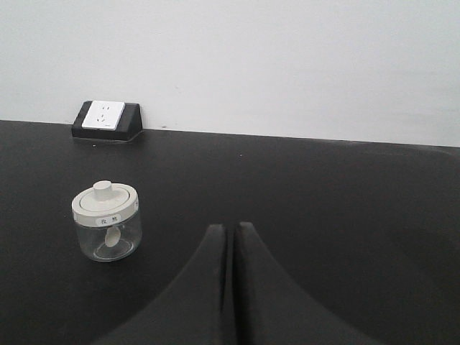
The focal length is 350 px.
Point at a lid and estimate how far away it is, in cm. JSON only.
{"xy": [108, 204], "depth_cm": 44.0}
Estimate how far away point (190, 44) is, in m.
0.81
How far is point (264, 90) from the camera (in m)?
0.83
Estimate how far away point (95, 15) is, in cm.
81.7
